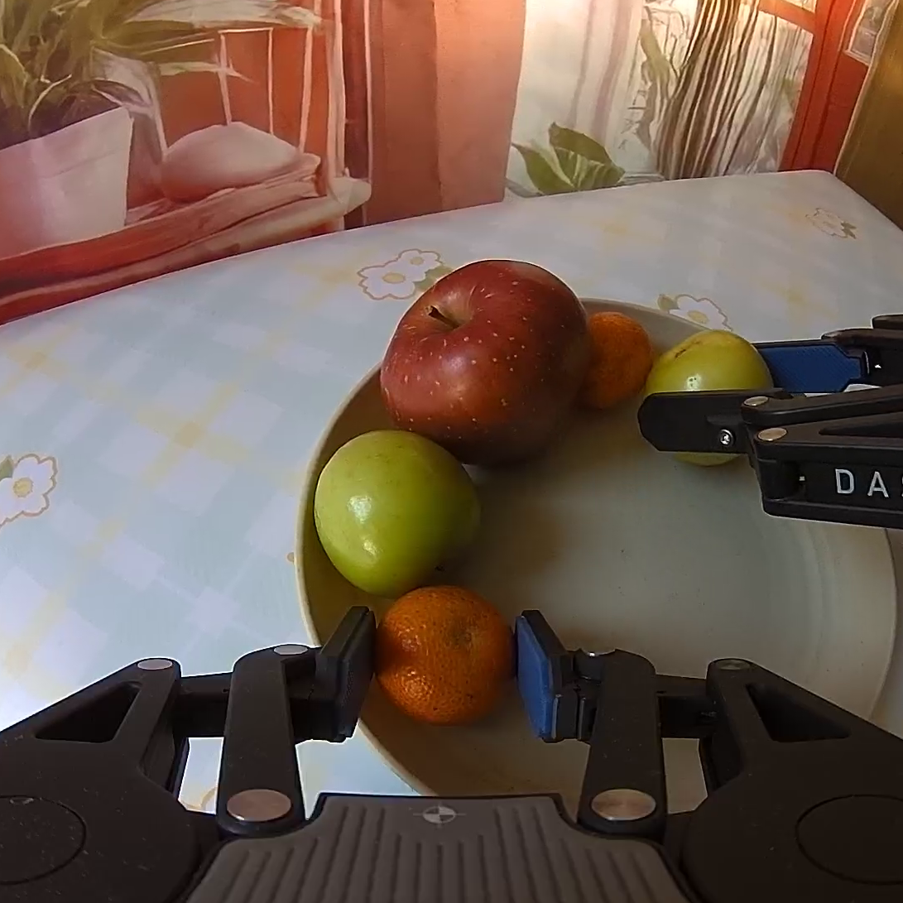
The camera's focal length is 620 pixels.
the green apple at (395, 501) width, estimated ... 0.043 metres.
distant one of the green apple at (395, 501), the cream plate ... The cream plate.
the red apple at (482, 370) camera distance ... 0.171 metres.
